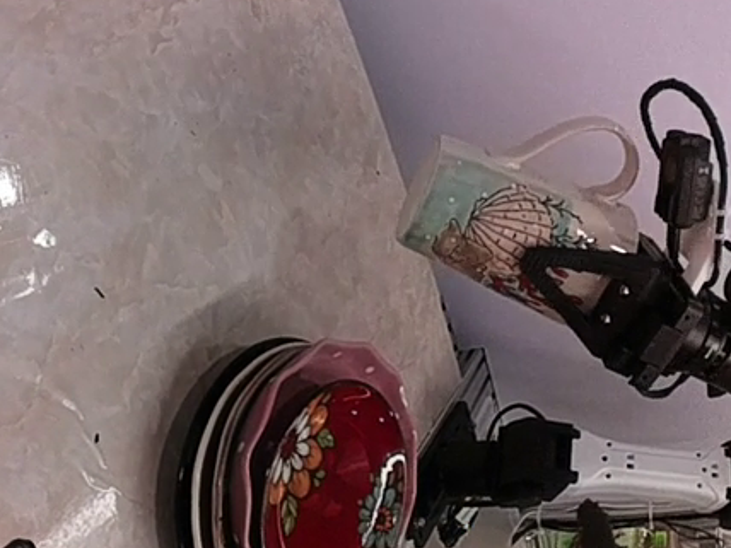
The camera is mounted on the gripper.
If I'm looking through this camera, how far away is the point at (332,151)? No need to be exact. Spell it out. Fifty-seven centimetres.
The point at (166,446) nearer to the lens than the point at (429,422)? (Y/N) Y.
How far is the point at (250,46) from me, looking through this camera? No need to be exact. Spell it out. Forty-eight centimetres.
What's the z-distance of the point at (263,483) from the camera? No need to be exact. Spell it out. Thirty-two centimetres.
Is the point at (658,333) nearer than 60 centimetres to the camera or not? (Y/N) Y.
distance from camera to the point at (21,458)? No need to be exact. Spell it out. Twenty-six centimetres.
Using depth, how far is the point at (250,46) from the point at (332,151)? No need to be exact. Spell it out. Thirteen centimetres.
